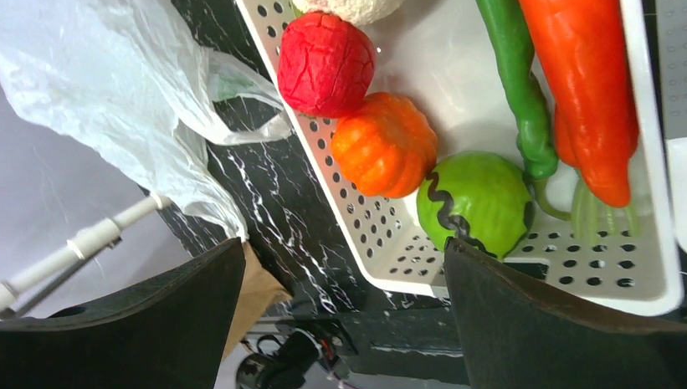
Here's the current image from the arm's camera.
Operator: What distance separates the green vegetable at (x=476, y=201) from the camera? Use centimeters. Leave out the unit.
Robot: 22.8
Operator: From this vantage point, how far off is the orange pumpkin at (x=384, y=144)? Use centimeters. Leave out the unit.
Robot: 25.0
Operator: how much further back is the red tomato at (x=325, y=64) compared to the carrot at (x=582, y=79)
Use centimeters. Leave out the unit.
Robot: 5.1
